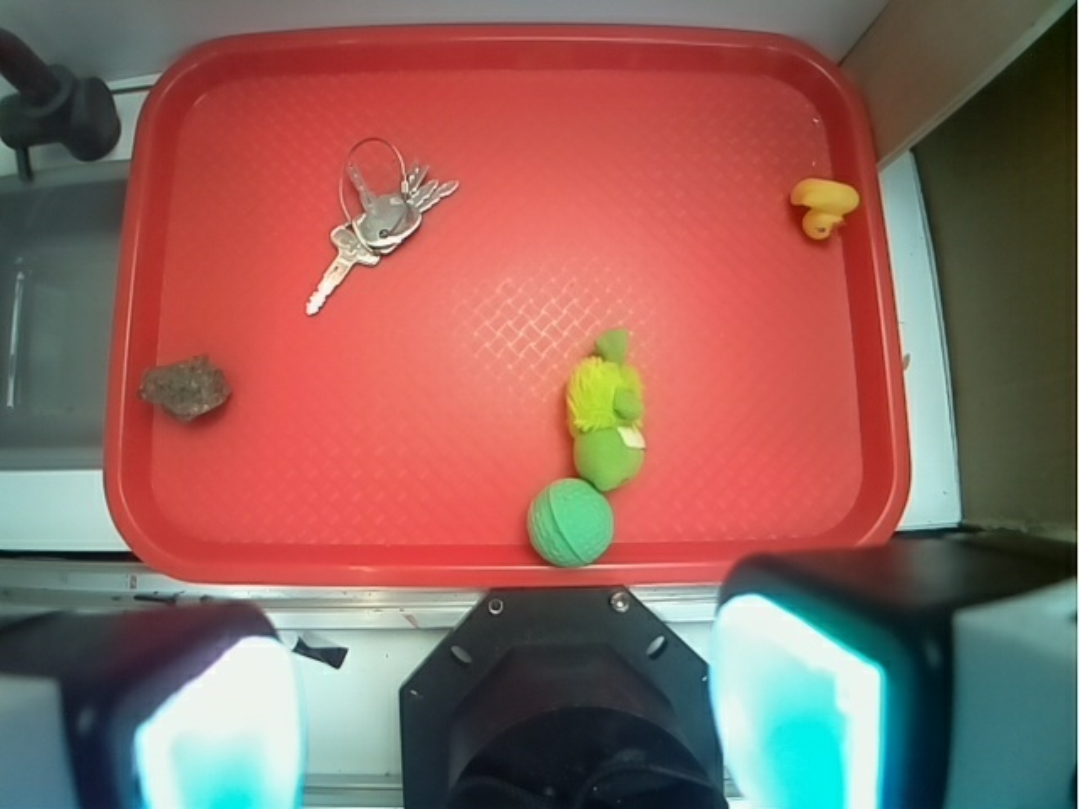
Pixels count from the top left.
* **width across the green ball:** 0.04m
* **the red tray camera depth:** 0.26m
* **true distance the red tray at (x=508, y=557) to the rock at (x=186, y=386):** 0.18m
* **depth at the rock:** 0.27m
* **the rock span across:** 0.04m
